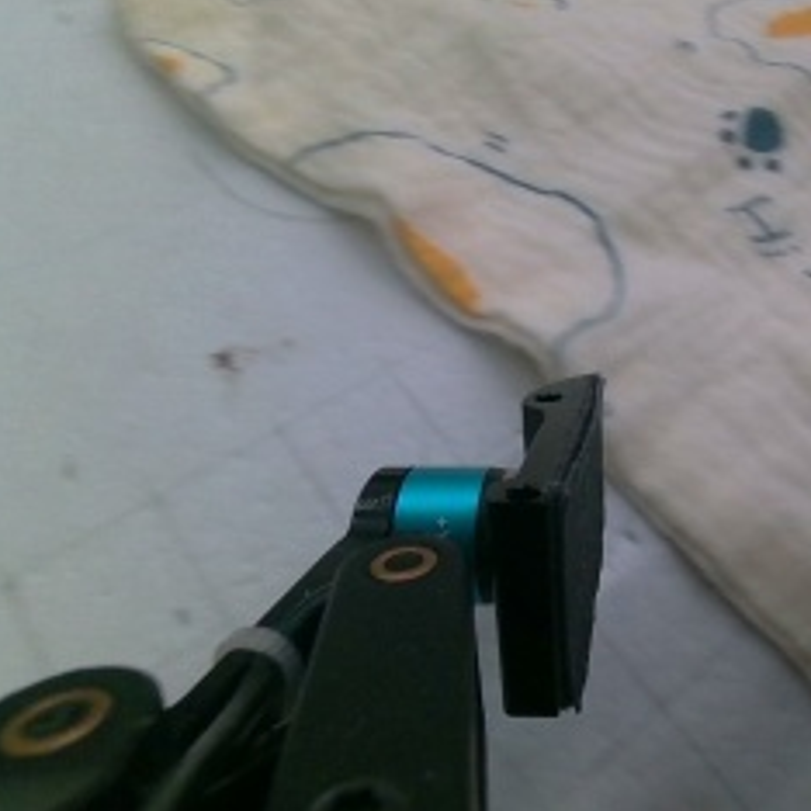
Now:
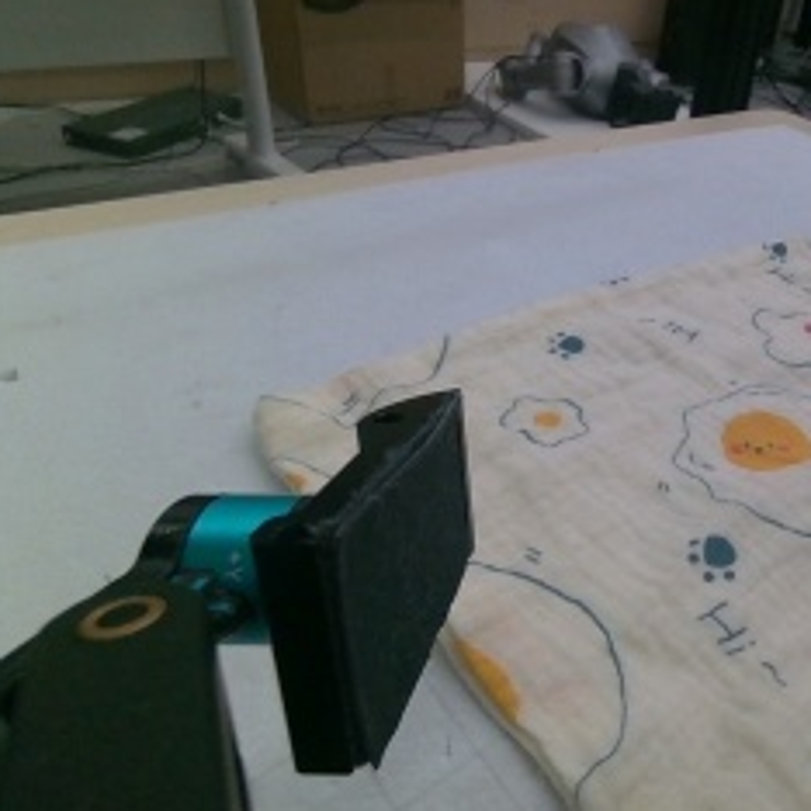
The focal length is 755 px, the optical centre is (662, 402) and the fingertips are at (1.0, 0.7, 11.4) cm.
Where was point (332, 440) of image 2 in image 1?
[222, 14]
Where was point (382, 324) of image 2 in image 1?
out of view
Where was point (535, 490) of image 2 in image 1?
[496, 46]
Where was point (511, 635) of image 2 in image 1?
[464, 228]
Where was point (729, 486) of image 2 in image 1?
[781, 48]
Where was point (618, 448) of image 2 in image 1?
[621, 4]
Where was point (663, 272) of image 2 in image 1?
out of view
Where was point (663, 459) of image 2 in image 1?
[687, 18]
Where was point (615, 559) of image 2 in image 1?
[611, 144]
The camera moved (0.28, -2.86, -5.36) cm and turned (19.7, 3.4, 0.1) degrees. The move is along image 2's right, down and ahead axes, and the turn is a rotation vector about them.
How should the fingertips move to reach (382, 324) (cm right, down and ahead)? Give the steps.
In image 1: out of view, so can't triangulate
Depth by eye: about 29.2 cm
Right of the camera = (x - centre x) * depth / focal length = (382 - 662) * 29.2 / 755 = -10.8 cm
Down from the camera = (y - centre y) * depth / focal length = (324 - 402) * 29.2 / 755 = -3.0 cm
From the fingertips = (right, down, depth) - fingertips = (-10.8, -3.0, 29.2) - (1.0, 0.7, 11.4) = (-11.8, -3.7, 17.8) cm
Would closing now pinch that exact spot? no
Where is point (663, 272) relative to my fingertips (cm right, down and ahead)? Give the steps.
In image 1: out of view, so can't triangulate
Depth by eye: about 36.4 cm
Right of the camera = (x - centre x) * depth / focal length = (663 - 662) * 36.4 / 755 = 0.0 cm
Down from the camera = (y - centre y) * depth / focal length = (272 - 402) * 36.4 / 755 = -6.3 cm
From the fingertips = (right, down, depth) - fingertips = (0.0, -6.3, 36.4) - (1.0, 0.7, 11.4) = (-1.0, -7.0, 25.0) cm
Would closing now pinch that exact spot? no
